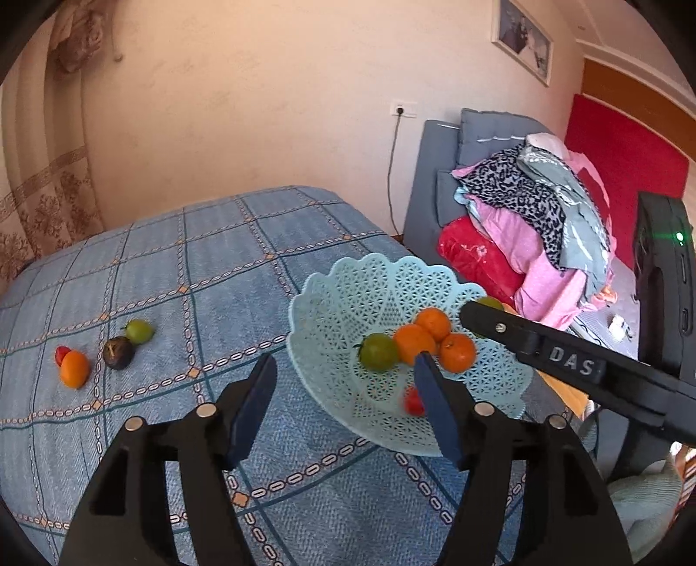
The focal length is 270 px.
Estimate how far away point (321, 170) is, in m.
1.224
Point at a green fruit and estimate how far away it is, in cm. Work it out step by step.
Position in the image: (377, 352)
Edges: (358, 357), (397, 348)
Size in pixels = √((397 − 358)² + (357 − 348)²) = 40 px
Physical size ≈ 3.4 cm
Distance = focal length × physical size ÷ size in pixels = 270 × 3.4 ÷ 40 = 22.9 cm
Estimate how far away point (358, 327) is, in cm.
26.8
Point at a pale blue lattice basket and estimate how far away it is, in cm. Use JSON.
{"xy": [348, 296], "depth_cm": 27.4}
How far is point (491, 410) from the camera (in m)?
0.072
